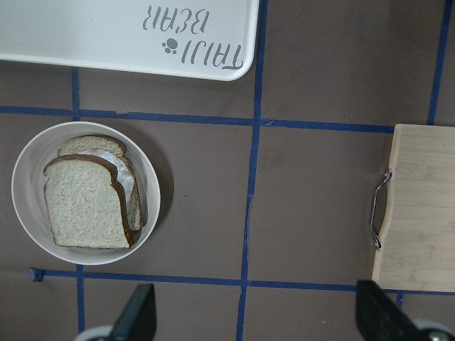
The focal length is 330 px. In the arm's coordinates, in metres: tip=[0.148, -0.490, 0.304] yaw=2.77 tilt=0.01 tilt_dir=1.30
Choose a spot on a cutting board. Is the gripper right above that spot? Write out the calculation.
Cutting board: at (414, 259)
Going straight down, the gripper lands at: (237, 184)
Gap right in the image ≈ 0.249 m
Gap up in the image ≈ -0.113 m
Image right, in the arm's axes = (cos(yaw), sin(yaw)) = (cos(2.77), sin(2.77)) = (-0.932, 0.363)
Image up, in the arm's axes = (-sin(yaw), cos(yaw)) = (-0.363, -0.932)
Move = gap right · image right + gap up · image up = 0.249 · (-0.932, 0.363) + (-0.113) · (-0.363, -0.932) = (-0.191, 0.196) m
Goal = tip + move = (0.148, -0.490) + (-0.191, 0.196) = (-0.043, -0.294) m
Length of the move = √((-0.191)² + 0.196²) = 0.274 m
Lined up (within 0.02 m)? 0.274 ≥ 0.02, so no
